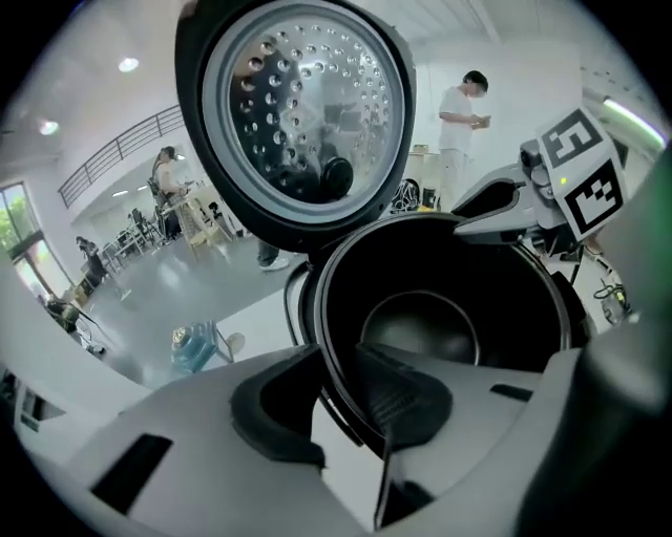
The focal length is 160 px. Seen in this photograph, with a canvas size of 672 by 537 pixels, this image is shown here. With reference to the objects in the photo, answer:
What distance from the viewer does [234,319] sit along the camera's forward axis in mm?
368

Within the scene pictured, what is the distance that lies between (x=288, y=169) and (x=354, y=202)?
9.8cm

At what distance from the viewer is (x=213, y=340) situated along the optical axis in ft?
0.491

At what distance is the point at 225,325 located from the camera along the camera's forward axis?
0.353 m

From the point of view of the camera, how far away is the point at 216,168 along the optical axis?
8.1 cm

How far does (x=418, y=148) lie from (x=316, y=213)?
105.50 inches

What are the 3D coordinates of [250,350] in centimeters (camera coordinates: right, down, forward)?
(-18.7, 18.3, 29.8)

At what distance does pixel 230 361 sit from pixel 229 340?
19.3 centimetres

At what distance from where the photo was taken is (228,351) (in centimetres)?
17.1

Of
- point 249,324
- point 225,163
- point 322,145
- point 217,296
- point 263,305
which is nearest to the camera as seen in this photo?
point 225,163

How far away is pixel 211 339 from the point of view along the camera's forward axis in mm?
148

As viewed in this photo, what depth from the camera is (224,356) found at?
16.0cm

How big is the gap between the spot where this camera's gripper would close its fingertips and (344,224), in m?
0.138

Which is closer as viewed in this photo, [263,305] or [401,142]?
[401,142]

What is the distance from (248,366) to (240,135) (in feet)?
0.486

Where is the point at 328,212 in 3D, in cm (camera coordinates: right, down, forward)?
(-0.9, -6.4, 17.9)

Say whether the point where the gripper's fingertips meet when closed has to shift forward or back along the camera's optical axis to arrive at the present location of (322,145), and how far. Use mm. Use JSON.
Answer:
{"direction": "forward", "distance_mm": 23}

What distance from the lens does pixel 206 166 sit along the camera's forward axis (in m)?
0.075

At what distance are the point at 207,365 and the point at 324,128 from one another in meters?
0.285

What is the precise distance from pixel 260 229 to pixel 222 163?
60 mm

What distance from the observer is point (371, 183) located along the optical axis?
200 mm

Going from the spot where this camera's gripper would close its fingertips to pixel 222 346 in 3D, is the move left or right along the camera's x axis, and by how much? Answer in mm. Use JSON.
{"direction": "left", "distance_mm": 149}

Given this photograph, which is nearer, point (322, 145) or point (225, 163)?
point (225, 163)

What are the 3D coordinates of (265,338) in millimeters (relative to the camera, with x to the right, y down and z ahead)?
(-160, 161, 323)

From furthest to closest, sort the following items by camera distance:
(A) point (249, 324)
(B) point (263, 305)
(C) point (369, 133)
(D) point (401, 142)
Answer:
(B) point (263, 305) > (A) point (249, 324) > (D) point (401, 142) > (C) point (369, 133)

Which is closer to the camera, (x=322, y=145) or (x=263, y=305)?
(x=322, y=145)

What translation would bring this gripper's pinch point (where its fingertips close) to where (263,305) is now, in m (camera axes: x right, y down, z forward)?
(-0.204, 0.050, 0.287)
